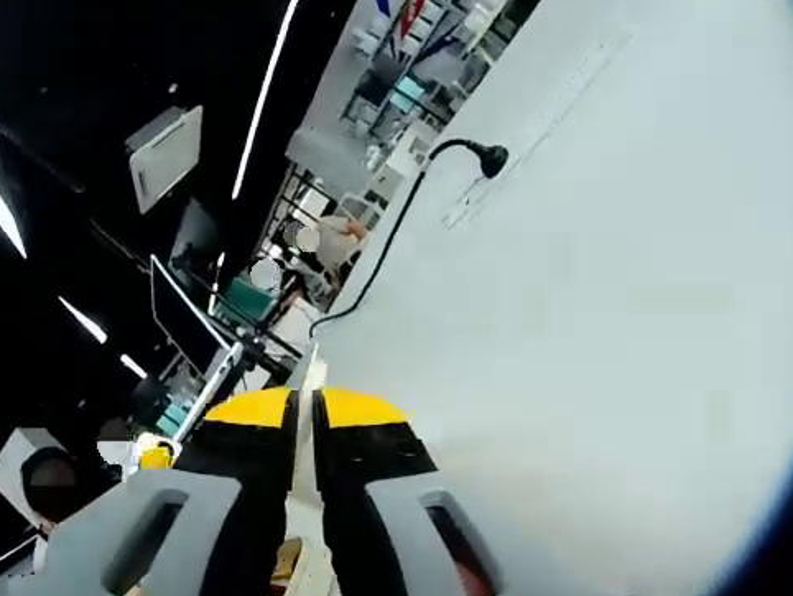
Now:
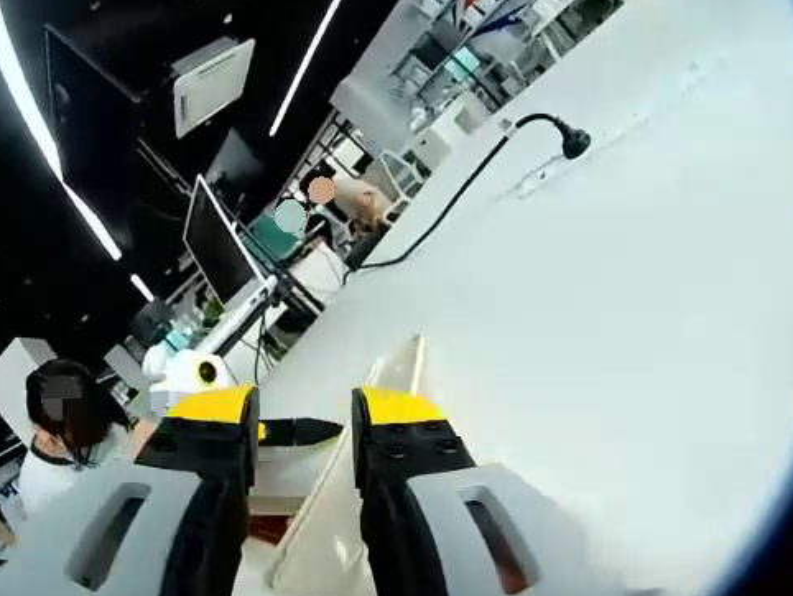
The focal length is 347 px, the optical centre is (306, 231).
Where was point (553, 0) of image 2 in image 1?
[483, 12]
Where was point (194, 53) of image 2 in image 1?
[146, 127]
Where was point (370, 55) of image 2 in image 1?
[319, 101]
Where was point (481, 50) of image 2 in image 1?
[423, 76]
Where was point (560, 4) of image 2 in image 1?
[490, 14]
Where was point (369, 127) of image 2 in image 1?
[328, 173]
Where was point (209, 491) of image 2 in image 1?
on the gripper
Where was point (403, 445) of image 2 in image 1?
on the gripper
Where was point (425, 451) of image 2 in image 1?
on the gripper
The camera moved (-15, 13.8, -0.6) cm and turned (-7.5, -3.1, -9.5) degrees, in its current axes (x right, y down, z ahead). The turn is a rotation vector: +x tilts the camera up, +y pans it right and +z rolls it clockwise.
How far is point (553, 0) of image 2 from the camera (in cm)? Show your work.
Same point in image 1: (483, 12)
Lens distortion: too large to triangulate
Depth ≈ 186.7 cm
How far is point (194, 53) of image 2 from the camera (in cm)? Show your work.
Same point in image 1: (146, 127)
Lens distortion: too large to triangulate
Depth ≈ 294.3 cm
